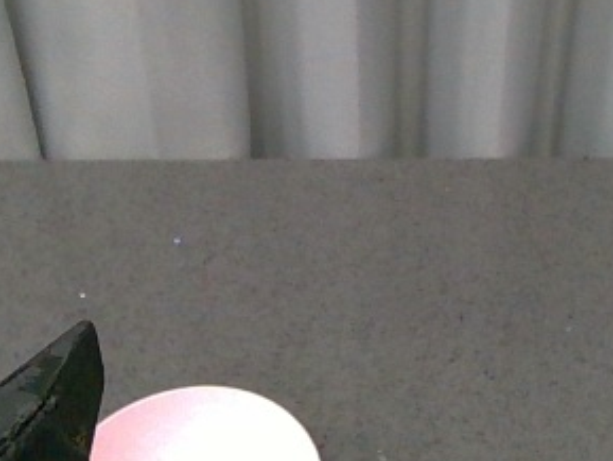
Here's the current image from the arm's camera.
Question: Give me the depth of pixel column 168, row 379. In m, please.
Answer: 0.513

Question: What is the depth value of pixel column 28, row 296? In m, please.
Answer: 0.578

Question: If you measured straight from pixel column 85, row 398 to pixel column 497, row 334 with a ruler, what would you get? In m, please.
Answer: 0.452

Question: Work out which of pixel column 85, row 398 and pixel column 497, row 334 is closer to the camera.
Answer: pixel column 85, row 398

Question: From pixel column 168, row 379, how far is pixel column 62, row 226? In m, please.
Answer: 0.184

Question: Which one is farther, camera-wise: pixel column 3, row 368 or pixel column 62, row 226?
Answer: pixel column 62, row 226

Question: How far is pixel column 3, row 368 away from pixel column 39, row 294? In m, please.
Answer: 0.066

